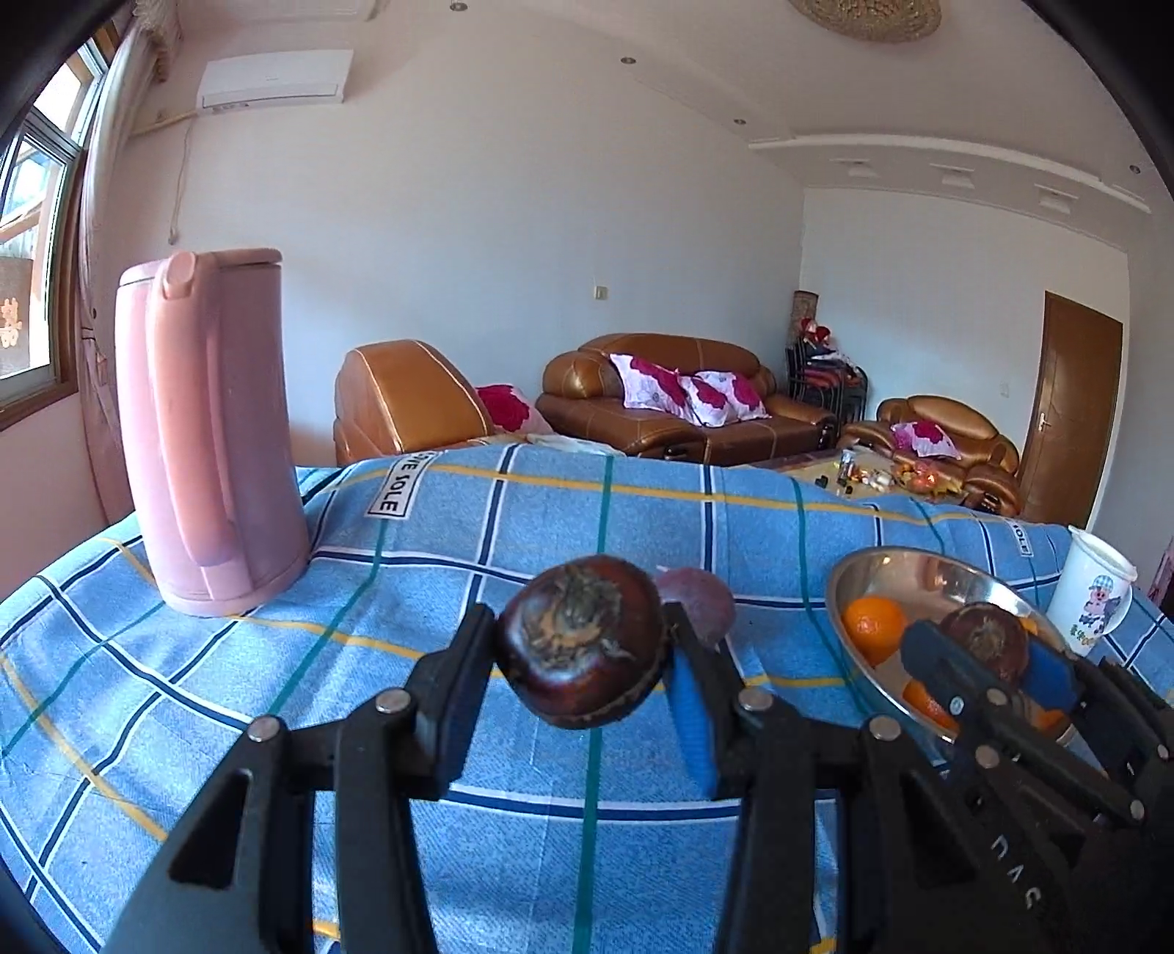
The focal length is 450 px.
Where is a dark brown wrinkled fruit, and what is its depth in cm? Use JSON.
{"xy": [584, 661], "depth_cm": 9.3}
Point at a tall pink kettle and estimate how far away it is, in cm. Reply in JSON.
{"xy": [202, 434], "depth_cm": 15.0}
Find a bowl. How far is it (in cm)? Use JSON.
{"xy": [918, 569], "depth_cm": 29.3}
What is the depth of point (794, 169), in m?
3.07
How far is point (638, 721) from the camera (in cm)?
20.0
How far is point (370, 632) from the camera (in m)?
0.23
